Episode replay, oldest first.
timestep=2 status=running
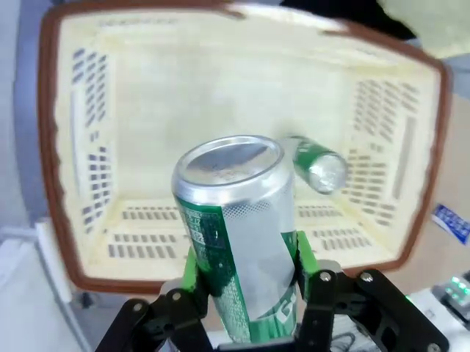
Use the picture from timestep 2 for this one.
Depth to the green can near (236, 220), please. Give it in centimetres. 9.9 cm.
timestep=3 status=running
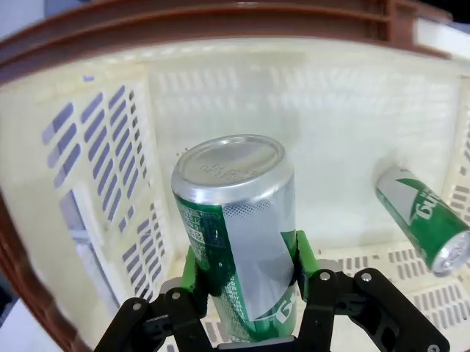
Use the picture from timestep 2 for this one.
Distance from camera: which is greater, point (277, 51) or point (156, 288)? Point (277, 51).
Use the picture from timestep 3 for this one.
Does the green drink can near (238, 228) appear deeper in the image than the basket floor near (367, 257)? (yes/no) No.
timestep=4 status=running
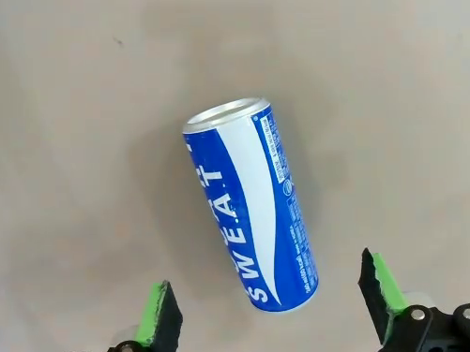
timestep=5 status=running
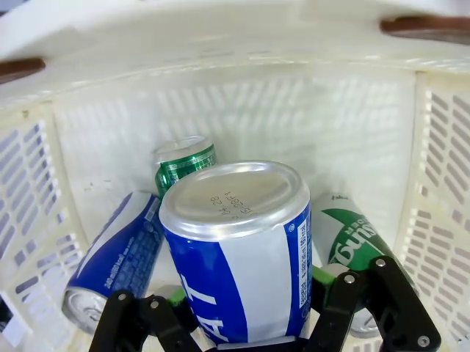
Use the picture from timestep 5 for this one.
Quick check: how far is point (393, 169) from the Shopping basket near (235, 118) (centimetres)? 16.4 cm.
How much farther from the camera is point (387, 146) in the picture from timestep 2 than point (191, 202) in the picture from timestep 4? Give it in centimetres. 8.7 cm.
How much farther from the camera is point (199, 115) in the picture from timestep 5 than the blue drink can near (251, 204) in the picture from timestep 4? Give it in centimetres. 4.2 cm.
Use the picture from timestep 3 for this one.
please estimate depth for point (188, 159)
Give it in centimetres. 11.6 cm.
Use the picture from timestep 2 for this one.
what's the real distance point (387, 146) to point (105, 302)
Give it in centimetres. 187.9 cm.
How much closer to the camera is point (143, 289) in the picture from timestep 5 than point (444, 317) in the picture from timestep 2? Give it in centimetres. 50.7 cm.
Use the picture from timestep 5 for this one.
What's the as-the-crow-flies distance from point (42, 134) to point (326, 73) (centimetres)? 26.8 cm.
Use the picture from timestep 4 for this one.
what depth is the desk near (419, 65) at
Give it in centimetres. 22.1 cm.
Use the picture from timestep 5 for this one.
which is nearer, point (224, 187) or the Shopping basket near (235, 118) Point (224, 187).
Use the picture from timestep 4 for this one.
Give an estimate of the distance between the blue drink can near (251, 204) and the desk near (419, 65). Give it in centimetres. 16.9 cm.
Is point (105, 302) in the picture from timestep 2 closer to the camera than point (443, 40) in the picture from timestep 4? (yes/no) No.
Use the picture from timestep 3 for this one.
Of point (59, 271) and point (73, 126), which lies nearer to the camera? Point (59, 271).
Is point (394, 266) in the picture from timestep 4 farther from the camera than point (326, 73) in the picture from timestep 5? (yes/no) Yes.
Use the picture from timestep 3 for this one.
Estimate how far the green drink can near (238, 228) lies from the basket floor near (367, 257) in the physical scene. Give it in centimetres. 27.8 cm.
